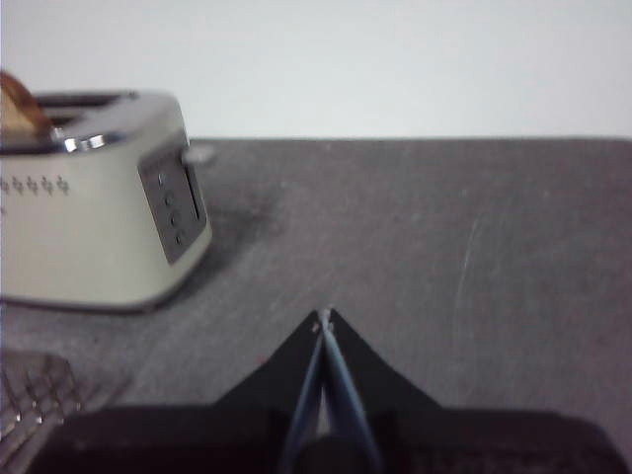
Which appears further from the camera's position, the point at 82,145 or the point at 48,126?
the point at 48,126

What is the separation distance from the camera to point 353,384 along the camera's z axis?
0.287 ft

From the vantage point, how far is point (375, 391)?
0.278 ft

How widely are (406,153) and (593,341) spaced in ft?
1.403

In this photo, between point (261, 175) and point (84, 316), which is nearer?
point (84, 316)

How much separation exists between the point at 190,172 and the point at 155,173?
52mm

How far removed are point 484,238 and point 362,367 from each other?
439mm

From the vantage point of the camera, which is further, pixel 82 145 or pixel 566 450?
pixel 82 145

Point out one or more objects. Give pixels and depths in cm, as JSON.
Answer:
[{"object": "toaster", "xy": [94, 197], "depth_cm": 35.0}, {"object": "rack", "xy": [31, 401], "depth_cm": 34.8}]

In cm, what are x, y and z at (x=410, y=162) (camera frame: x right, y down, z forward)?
(13.3, -11.3, 68.7)

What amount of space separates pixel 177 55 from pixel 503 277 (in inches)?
25.68

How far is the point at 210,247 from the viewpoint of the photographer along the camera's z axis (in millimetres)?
521

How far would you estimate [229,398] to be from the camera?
0.269 feet

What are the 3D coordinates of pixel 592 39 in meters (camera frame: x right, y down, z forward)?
(0.389, -0.283, 0.644)

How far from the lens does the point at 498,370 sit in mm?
344

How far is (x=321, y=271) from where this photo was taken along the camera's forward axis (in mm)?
468

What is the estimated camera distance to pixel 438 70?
708mm

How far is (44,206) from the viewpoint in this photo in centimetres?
35.6
